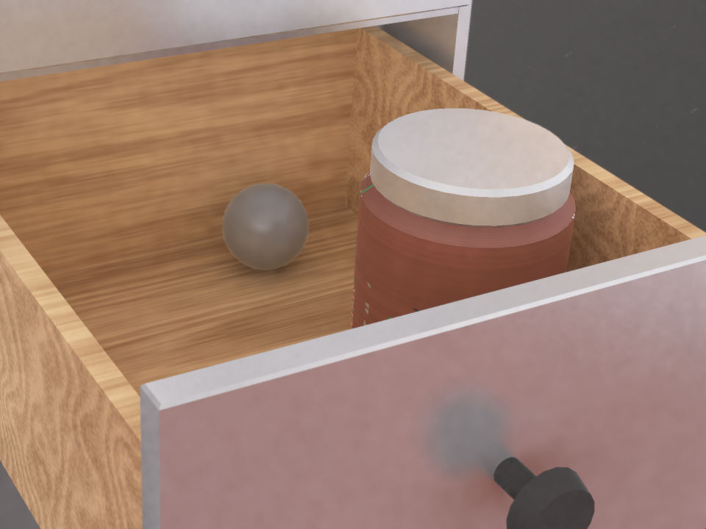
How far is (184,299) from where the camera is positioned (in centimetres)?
62.7

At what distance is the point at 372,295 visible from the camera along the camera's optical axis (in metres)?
0.52

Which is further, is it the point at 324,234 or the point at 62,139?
the point at 324,234

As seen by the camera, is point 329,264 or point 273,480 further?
point 329,264

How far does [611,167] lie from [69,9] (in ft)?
2.19

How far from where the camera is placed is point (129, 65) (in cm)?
61.6

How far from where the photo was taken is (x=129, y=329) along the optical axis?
0.60 meters

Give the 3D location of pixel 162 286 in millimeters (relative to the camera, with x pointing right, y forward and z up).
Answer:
(-85, 636, -10)

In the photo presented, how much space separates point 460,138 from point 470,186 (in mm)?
39

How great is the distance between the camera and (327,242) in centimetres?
68.1

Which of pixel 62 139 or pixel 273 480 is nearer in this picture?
pixel 273 480

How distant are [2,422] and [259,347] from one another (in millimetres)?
125

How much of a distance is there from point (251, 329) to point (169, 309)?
3.9 centimetres

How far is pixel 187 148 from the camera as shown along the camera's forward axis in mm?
652

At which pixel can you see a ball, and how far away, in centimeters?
[265,226], 62.9 centimeters

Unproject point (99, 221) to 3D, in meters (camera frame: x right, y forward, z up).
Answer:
(-0.116, 0.645, 0.020)

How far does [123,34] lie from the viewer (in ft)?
1.72

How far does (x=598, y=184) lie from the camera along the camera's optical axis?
53.7 cm
